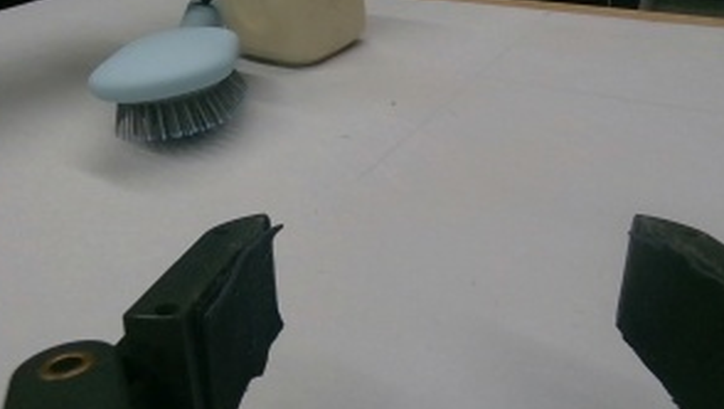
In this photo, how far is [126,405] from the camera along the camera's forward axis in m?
0.061

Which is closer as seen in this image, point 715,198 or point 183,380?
point 183,380

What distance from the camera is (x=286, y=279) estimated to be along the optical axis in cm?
19.7

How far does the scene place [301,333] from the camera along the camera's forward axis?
17.5 centimetres

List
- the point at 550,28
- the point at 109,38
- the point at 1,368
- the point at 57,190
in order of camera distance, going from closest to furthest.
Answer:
the point at 1,368 < the point at 57,190 < the point at 550,28 < the point at 109,38

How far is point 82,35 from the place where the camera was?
47.8 centimetres

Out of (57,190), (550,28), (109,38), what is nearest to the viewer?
(57,190)

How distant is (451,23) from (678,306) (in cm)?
38.2

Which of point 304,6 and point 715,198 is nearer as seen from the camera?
point 715,198

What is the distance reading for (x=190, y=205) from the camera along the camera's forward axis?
0.245 metres

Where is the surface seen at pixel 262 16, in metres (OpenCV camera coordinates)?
(-0.063, -0.120, 0.357)

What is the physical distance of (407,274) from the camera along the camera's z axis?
0.193 metres

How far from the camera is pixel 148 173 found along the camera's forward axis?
0.273 m

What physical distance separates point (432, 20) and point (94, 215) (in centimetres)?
30.1

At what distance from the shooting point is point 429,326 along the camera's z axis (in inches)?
6.75

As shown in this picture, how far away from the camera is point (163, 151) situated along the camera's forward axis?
0.291 m

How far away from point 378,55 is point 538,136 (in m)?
0.154

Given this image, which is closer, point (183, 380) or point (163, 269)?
point (183, 380)

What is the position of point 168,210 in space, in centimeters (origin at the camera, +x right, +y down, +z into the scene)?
(-8.4, 0.3, 24.3)

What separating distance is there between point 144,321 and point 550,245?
0.163m

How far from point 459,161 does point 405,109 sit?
65mm

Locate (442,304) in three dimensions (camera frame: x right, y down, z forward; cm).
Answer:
(2.7, 3.4, 17.9)

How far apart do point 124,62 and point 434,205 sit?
168mm
